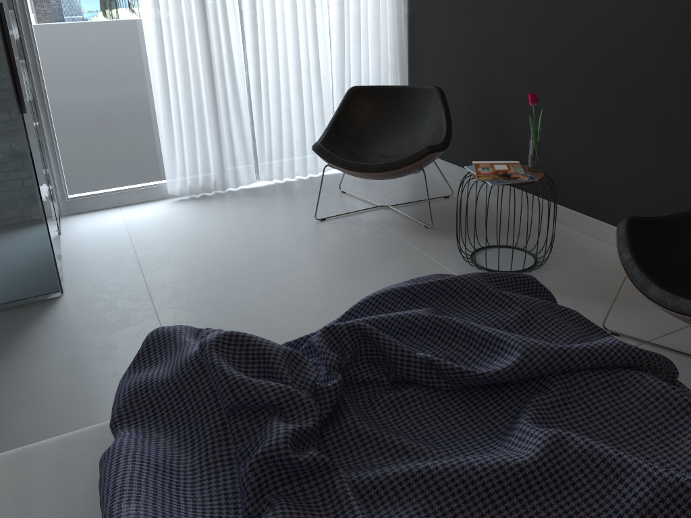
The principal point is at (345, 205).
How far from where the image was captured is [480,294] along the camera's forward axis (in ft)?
4.14

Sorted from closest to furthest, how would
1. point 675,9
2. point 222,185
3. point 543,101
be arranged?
point 675,9
point 543,101
point 222,185

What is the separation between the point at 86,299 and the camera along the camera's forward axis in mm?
2674

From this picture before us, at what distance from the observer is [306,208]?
3693 mm

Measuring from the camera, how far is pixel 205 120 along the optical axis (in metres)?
3.91

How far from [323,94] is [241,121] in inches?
24.7

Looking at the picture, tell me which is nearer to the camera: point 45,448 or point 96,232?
point 45,448

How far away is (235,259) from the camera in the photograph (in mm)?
3019

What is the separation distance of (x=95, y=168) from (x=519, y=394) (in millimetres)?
3415

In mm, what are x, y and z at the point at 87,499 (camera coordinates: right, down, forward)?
(-444, 505, 1025)

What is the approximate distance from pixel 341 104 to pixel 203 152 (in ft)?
3.22

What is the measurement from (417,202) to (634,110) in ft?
4.51

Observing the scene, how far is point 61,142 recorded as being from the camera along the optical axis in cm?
370

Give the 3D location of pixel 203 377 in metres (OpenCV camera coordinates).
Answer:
(-0.25, 0.30, 1.05)

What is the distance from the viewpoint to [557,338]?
1.17 meters

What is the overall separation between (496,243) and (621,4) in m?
1.25

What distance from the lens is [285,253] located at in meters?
3.05

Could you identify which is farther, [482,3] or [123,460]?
[482,3]

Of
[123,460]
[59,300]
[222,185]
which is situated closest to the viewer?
[123,460]

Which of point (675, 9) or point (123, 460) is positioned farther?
point (675, 9)

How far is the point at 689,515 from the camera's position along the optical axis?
0.81m

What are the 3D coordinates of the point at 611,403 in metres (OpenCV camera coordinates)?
(0.45, 0.33, 1.01)

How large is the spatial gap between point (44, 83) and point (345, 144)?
1.82m
